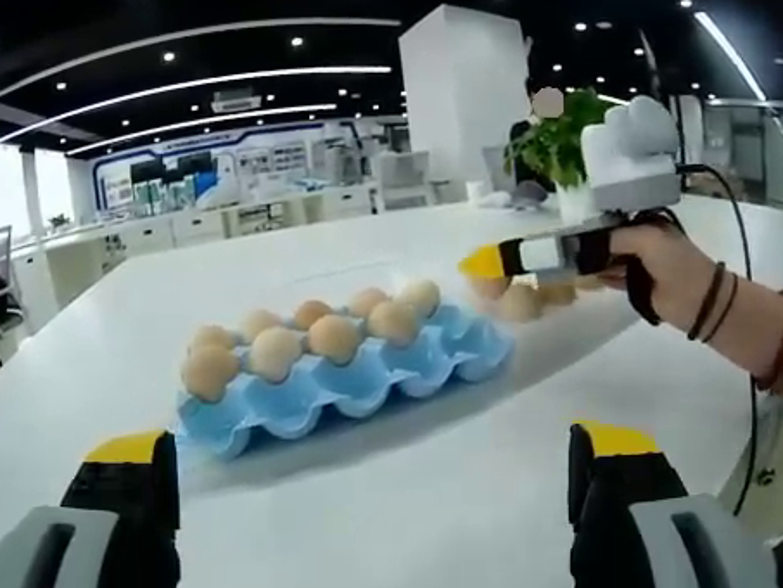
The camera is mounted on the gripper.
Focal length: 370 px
Which horizontal direction in the image must a gripper holding the brown egg located at <272, 357> go to deliver it to the potted plant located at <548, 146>, right or left?
=> right
Would nudging the camera leftward bring the potted plant closer to the middle of the view?
=> no
If the camera's near clipping plane were pushed steadily outward, which of the brown egg located at <272, 357> or the potted plant would get clipped first?
=> the brown egg
